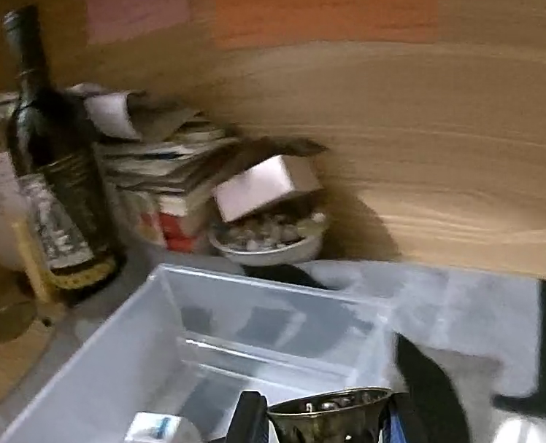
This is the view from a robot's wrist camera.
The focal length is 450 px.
Query: How much is the distance from the surface at column 279, row 365 to the surface at column 404, row 420?
Result: ~20.8 centimetres
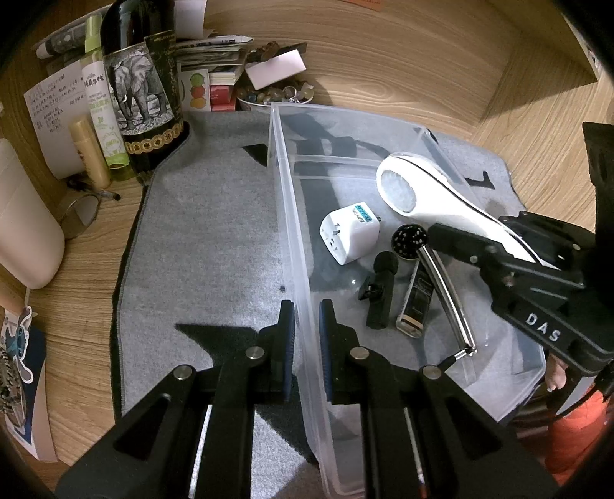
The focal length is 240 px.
Query: How much is the distance from the surface at column 279, row 448 to the surface at column 398, row 326?
Result: ~12.0 centimetres
